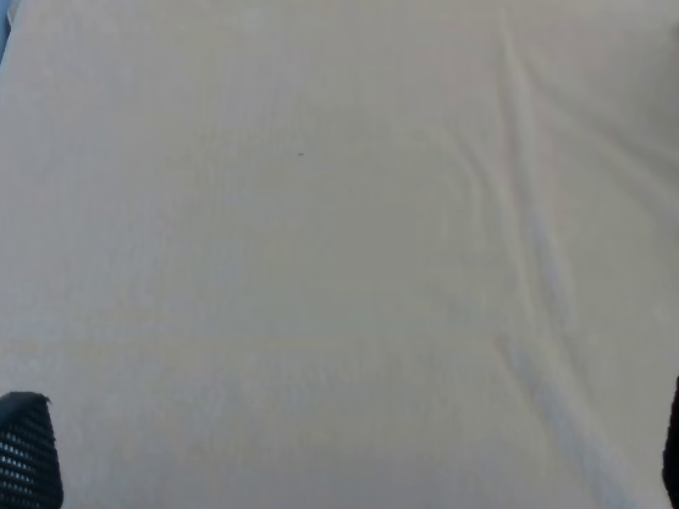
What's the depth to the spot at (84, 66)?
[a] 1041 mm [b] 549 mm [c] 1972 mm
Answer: b
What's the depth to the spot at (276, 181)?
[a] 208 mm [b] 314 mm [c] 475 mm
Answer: c
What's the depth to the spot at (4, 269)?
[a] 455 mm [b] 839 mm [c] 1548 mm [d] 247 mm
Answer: a
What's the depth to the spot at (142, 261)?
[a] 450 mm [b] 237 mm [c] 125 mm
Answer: a
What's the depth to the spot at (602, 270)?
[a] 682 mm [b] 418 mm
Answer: b
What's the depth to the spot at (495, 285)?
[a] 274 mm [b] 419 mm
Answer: b
